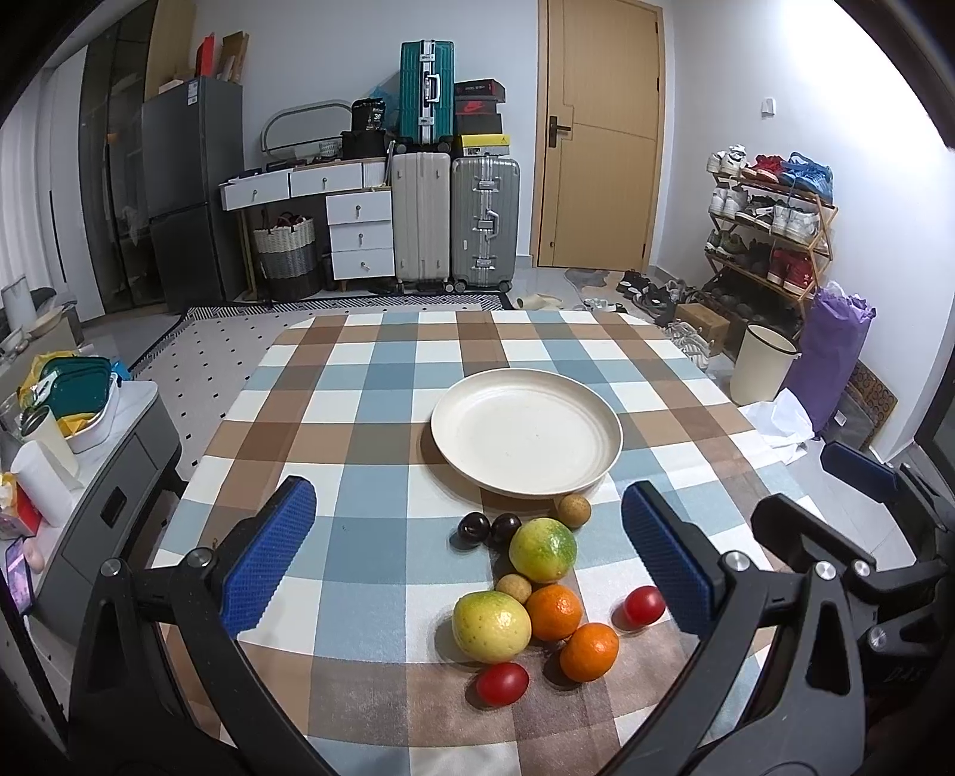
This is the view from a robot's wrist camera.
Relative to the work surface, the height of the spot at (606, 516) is 0 cm.
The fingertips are 16 cm off the work surface.
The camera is 26 cm above the work surface.
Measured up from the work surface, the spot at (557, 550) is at 4 cm.
